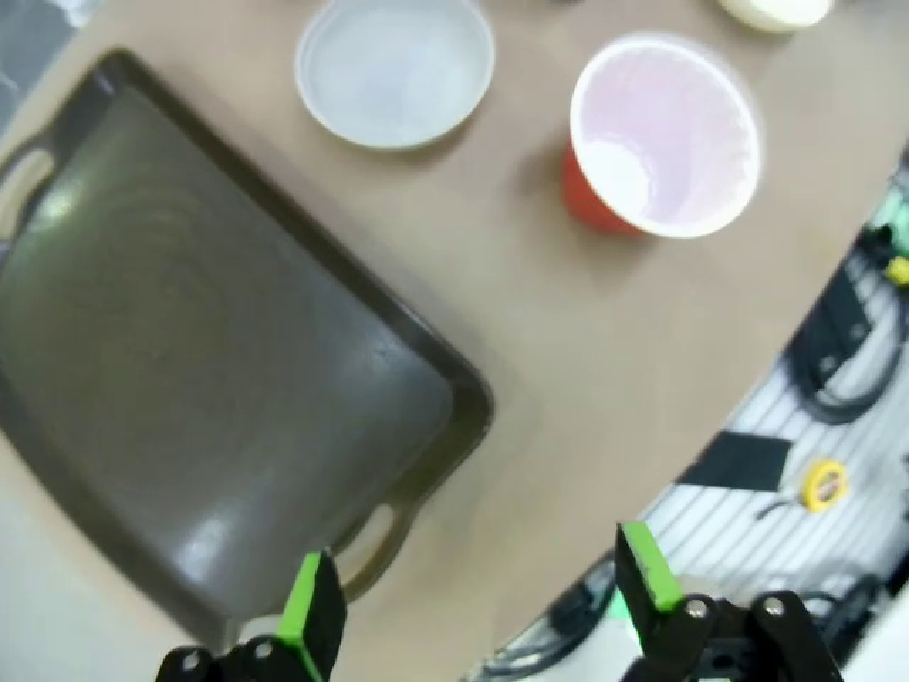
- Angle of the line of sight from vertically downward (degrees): 4 degrees
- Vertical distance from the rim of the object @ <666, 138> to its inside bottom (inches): 4.1 inches
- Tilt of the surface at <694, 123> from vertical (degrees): 20 degrees
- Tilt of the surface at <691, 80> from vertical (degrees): 26 degrees
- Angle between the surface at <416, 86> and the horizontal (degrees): 16 degrees
